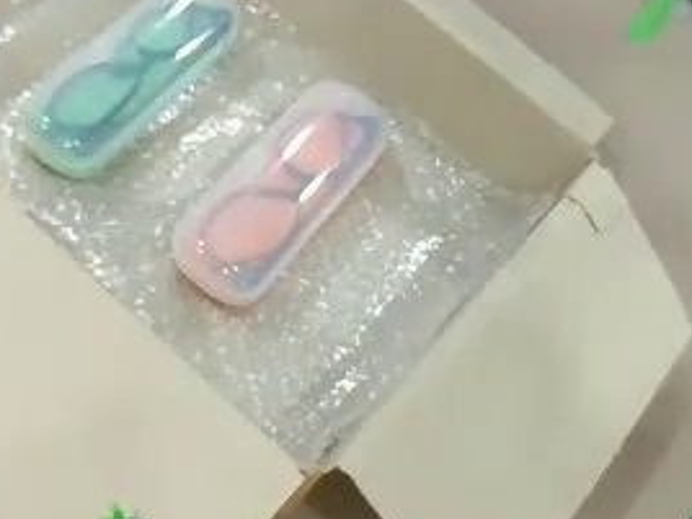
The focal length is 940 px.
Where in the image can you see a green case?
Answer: (x=130, y=73)
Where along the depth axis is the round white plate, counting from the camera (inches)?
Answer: I don't see any round white plate in this image.
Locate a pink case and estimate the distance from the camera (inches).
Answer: (x=280, y=189), 21.9 in
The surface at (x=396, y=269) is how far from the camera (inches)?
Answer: roughly 22.1 in
